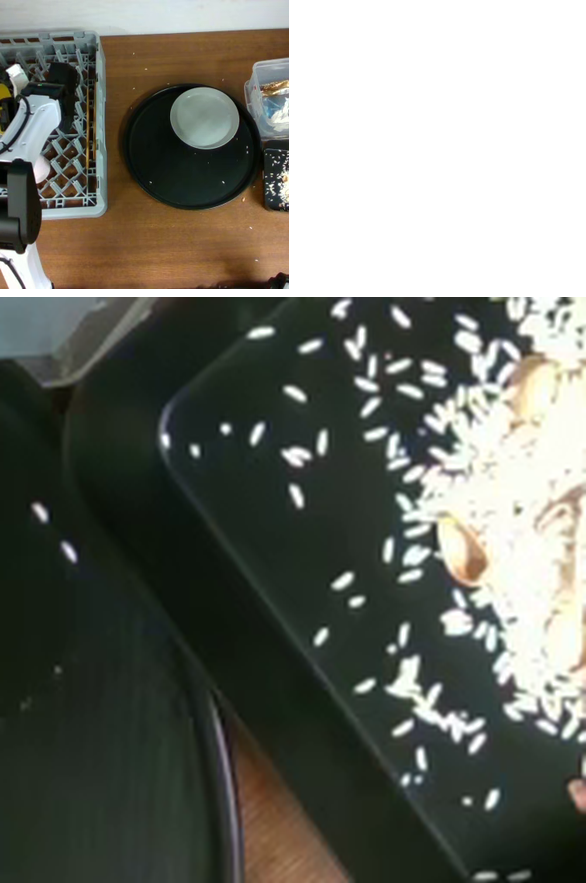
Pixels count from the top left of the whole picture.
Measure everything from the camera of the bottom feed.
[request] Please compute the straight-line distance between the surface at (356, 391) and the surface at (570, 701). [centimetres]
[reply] 9.7
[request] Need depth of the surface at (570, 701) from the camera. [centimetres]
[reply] 29.5
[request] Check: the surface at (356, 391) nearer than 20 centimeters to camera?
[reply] Nope.
